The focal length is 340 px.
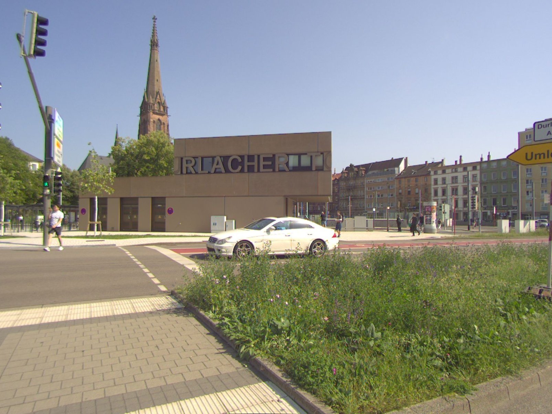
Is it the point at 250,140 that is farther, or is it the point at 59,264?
the point at 250,140

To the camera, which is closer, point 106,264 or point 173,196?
point 106,264

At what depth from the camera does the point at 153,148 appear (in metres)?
72.9

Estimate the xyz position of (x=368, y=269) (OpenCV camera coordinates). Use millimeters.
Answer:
(1590, 1037, 5916)

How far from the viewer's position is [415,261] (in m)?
7.53

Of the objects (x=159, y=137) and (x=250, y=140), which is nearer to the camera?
(x=250, y=140)

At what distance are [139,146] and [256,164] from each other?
54087 mm

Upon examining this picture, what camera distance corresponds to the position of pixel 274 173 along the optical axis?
26.6 metres

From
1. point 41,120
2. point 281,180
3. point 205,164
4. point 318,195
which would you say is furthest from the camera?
point 205,164

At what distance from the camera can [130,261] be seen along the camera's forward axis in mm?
9533

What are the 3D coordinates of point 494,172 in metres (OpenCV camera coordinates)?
(3.84, -0.58, 6.17)

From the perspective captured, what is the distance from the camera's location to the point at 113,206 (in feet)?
94.3

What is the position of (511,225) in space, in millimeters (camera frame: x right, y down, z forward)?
(19759, 1524, 29438)

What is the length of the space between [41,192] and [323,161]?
1816cm

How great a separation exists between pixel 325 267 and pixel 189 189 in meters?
23.0

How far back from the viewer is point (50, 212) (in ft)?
42.1

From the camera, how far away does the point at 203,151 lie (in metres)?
27.5

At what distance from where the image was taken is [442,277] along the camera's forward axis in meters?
5.98

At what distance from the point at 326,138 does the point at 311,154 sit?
1611mm

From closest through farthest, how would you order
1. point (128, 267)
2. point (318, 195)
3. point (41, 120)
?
point (128, 267) < point (41, 120) < point (318, 195)

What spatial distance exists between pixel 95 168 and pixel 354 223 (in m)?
23.5

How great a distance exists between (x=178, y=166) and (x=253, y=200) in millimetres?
6916

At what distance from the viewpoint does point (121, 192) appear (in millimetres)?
28666
